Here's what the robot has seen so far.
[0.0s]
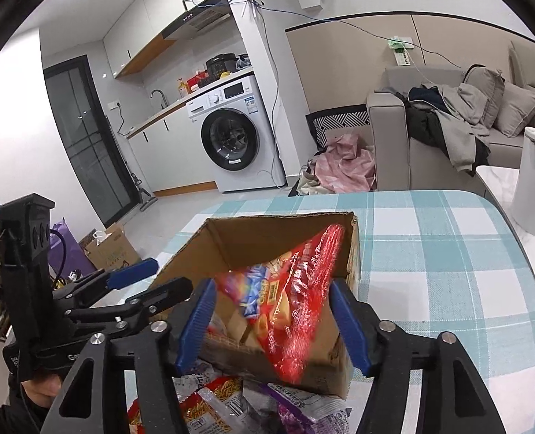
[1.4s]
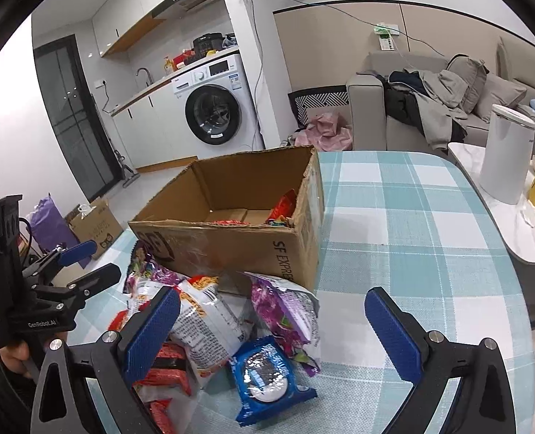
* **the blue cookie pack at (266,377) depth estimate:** 0.17 meters
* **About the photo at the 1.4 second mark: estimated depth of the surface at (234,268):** 0.24 meters
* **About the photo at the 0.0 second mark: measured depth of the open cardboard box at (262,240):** 0.34 meters
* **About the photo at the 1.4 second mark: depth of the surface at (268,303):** 0.19 meters
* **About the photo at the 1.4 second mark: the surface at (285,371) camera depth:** 0.17 meters
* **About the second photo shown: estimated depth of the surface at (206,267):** 0.27 meters
